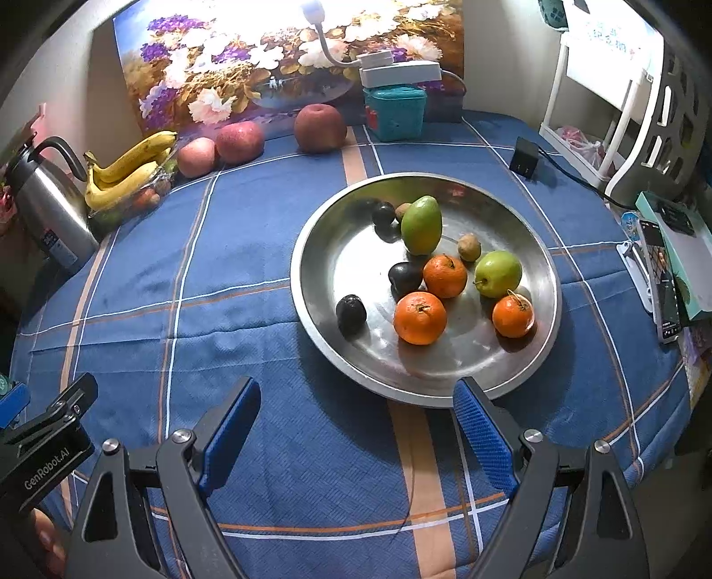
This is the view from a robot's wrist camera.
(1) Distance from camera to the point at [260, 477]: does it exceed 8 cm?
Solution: Yep
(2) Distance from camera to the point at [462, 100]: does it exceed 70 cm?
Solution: Nope
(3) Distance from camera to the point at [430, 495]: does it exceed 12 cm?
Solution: Yep
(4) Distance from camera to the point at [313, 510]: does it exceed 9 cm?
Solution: Yep
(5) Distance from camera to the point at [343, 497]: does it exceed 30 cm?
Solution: Nope
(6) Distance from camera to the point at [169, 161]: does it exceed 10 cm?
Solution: Yep
